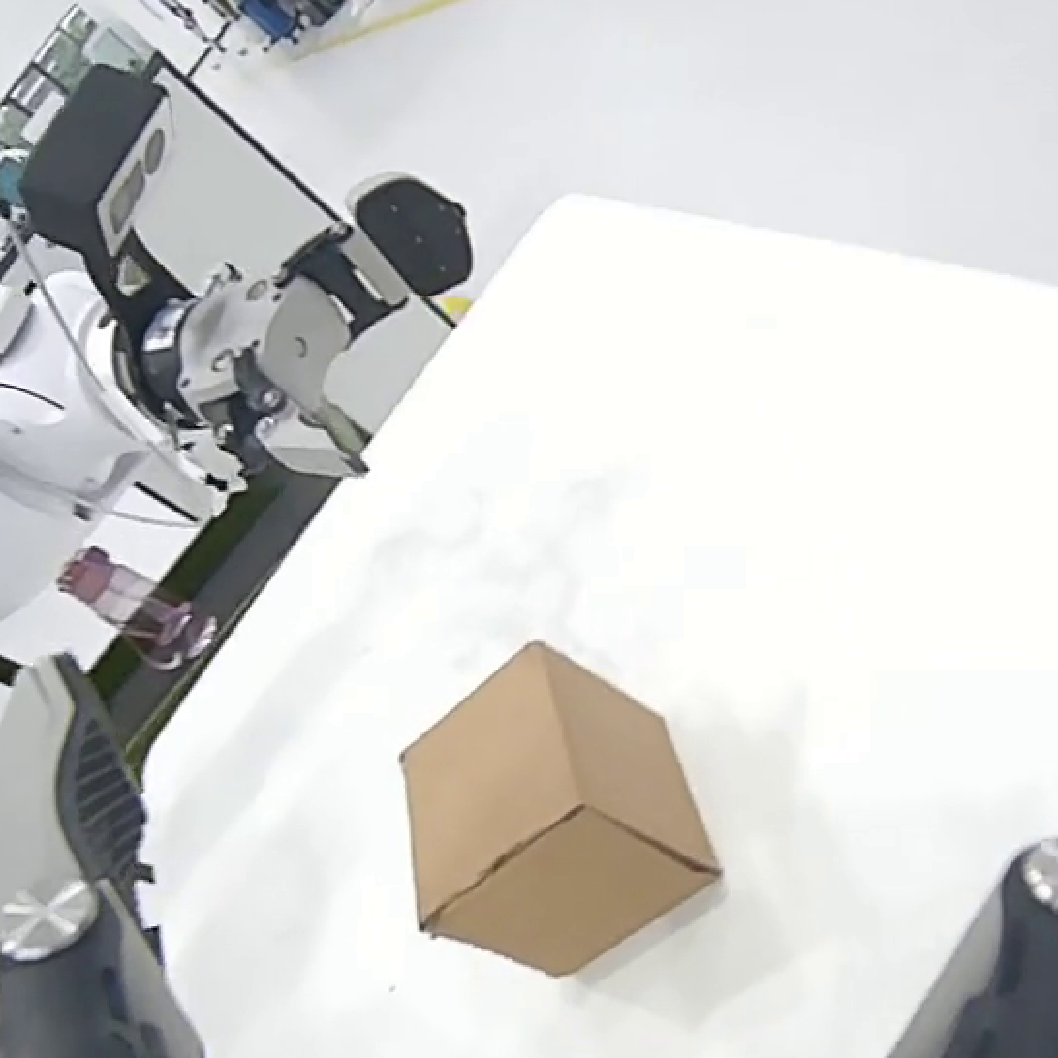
* **the cardboard at x=557, y=828 span across:** 120 mm.
